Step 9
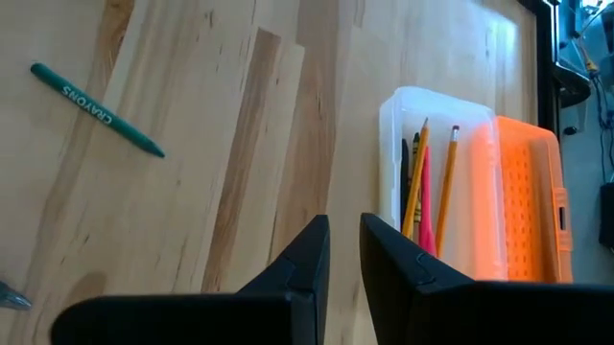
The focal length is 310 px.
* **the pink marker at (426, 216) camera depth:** 29.1 cm
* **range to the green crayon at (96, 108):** 19.5 cm
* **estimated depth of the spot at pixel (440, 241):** 29.7 cm
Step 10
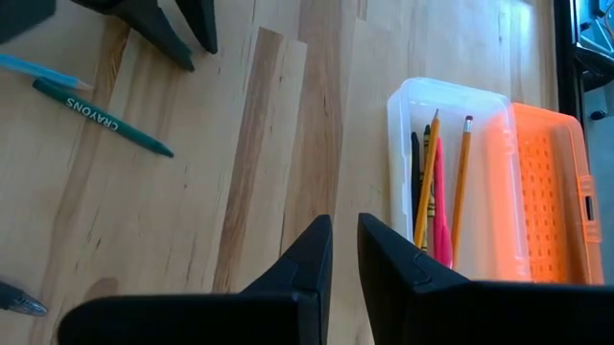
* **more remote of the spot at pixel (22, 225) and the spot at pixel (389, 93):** the spot at pixel (389, 93)
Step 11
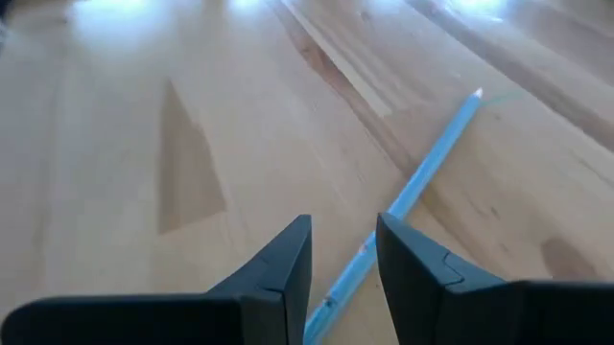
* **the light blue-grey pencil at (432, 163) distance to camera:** 15.1 cm
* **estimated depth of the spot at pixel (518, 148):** 15.3 cm
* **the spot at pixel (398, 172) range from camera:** 15.0 cm
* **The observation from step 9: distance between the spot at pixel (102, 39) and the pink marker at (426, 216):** 29.1 cm
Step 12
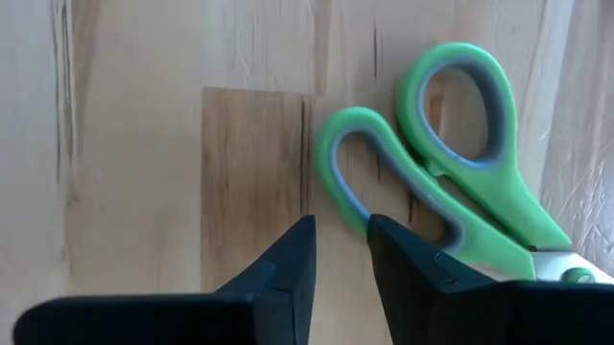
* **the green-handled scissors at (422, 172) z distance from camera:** 10.4 cm
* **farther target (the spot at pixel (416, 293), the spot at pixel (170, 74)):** the spot at pixel (170, 74)
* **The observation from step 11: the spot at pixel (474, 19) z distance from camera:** 22.7 cm
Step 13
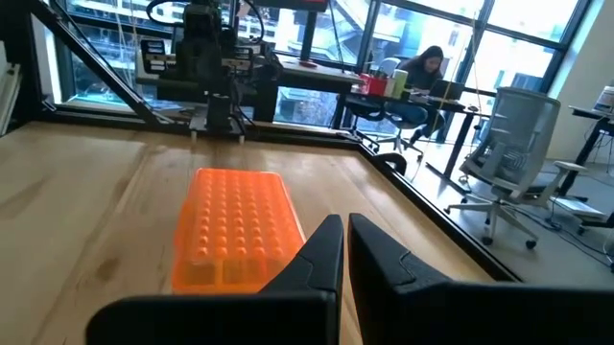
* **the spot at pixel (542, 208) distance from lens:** 296.3 cm
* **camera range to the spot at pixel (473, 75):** 381.4 cm
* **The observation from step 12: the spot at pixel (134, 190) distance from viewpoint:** 11.0 cm
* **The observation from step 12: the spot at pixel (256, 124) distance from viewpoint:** 10.8 cm
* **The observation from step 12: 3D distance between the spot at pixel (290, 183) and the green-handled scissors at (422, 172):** 4.5 cm
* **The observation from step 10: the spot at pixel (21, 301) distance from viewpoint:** 17.0 cm
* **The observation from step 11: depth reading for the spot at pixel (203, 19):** 25.5 cm
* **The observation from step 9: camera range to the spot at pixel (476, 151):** 33.2 cm
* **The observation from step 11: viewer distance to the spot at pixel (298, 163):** 15.7 cm
